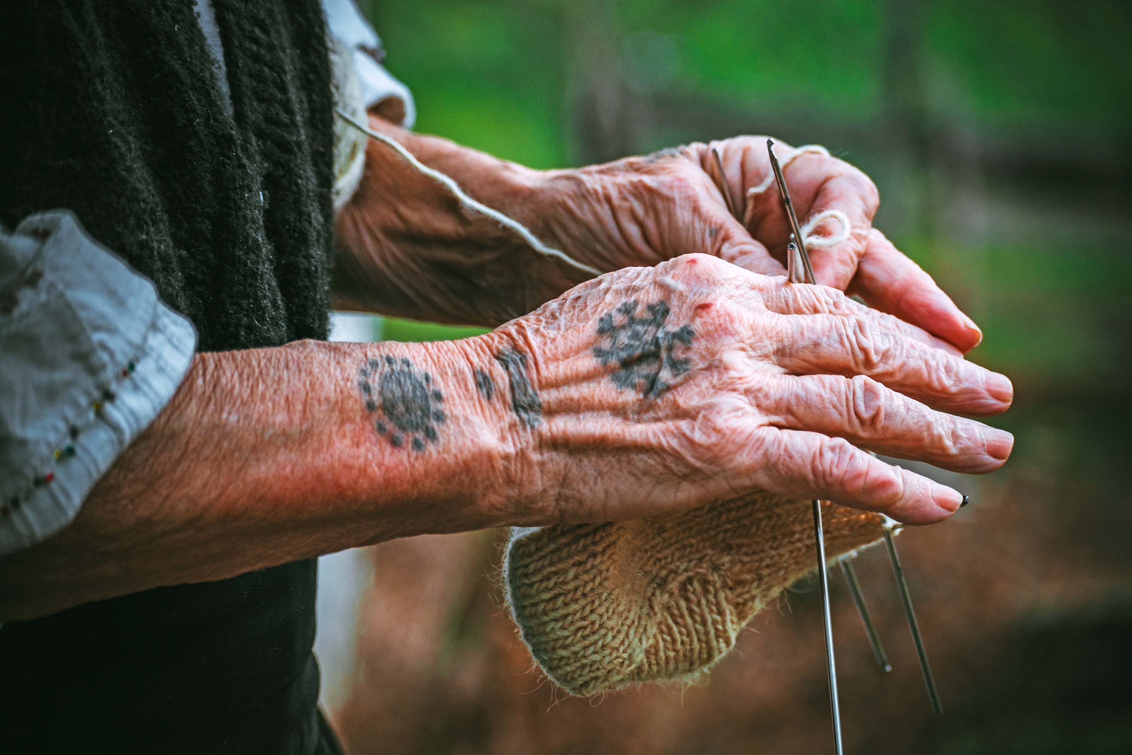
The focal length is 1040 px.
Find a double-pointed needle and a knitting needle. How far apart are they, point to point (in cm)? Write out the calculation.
Double-pointed needle: pixel (821, 551), depth ≈ 33.4 cm
Knitting needle: pixel (911, 620), depth ≈ 35.9 cm
Offset across the image ≈ 4.7 cm
Depth offset = 35.9 − 33.4 = 2.5 cm
Distance = √(offset across the image² + depth offset²) = √(4.7² + 2.5²) = 5.3 cm
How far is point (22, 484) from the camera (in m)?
0.25
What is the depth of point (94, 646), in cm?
32.1
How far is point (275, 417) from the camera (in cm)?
28.2
